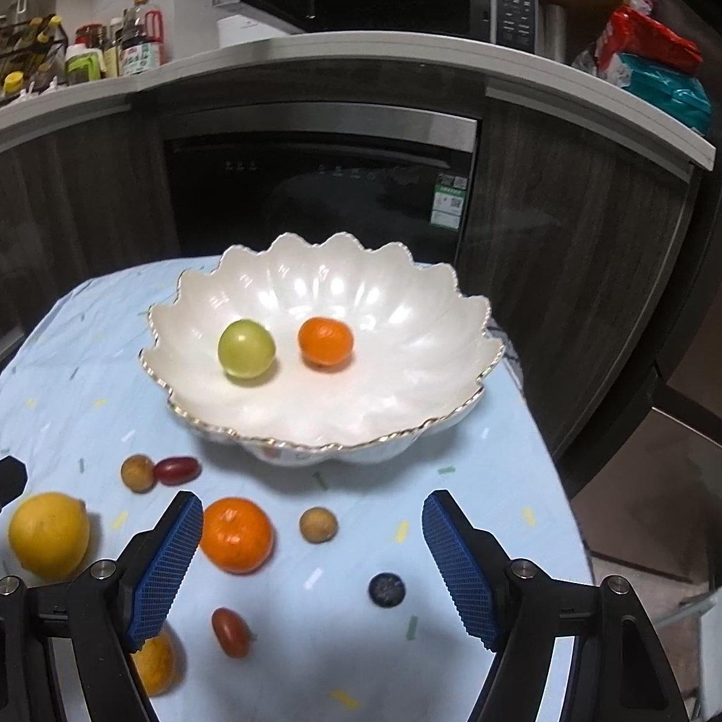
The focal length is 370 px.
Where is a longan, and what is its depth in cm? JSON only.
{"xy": [317, 524], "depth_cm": 20.6}
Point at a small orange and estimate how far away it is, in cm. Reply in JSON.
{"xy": [325, 342], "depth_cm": 29.0}
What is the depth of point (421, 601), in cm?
18.4
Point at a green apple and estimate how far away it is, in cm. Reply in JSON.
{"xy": [246, 348], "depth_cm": 27.2}
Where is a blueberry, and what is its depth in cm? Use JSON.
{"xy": [386, 588], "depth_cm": 18.3}
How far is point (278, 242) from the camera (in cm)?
37.0
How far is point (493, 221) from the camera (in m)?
0.426
